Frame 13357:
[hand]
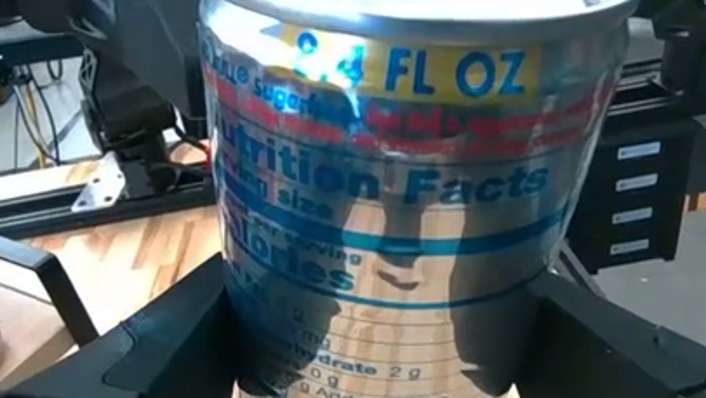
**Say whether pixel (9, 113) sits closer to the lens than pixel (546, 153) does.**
no

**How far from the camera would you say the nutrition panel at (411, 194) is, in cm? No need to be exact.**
The camera sees the nutrition panel at (411, 194) at a depth of 6 cm.

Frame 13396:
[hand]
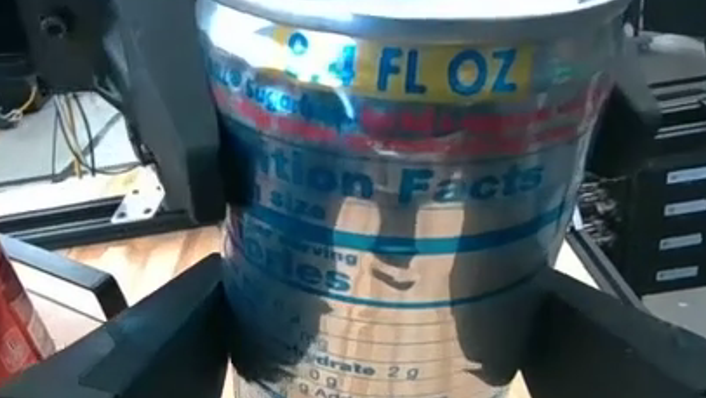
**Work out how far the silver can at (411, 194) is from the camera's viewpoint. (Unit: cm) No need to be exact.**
In camera coordinates, the silver can at (411, 194) has a depth of 6 cm.

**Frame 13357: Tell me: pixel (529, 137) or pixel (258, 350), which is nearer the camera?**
Pixel (529, 137) and pixel (258, 350) differ in depth, and the closer of them is pixel (529, 137).

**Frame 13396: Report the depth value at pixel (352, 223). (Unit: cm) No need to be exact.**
The distance between the lens and pixel (352, 223) is 7 cm.

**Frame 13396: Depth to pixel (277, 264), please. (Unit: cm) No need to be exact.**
The distance from the camera to pixel (277, 264) is 7 cm.

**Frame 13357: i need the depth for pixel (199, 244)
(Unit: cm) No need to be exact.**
The picture puts pixel (199, 244) at a depth of 54 cm.

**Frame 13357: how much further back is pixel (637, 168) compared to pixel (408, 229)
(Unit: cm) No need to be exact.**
The distance from the camera to pixel (637, 168) minus the distance to pixel (408, 229) comes out to 55 cm.

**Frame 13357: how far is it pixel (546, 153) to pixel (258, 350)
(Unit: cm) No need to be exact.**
The estimated distance from pixel (258, 350) to pixel (546, 153) is 5 cm.

